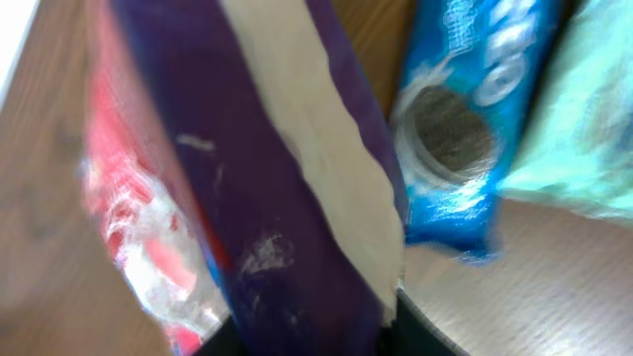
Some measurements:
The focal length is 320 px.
In an image editor, if I drag the gripper horizontally until it overlaps the blue packet at pixel (480, 39), which direction, left or right, do I drag?
Answer: right
With image rows numbered from the top starting at zero, is the row number of the blue packet at pixel (480, 39) larger than that of the pale green packet at pixel (572, 167)?
Answer: no
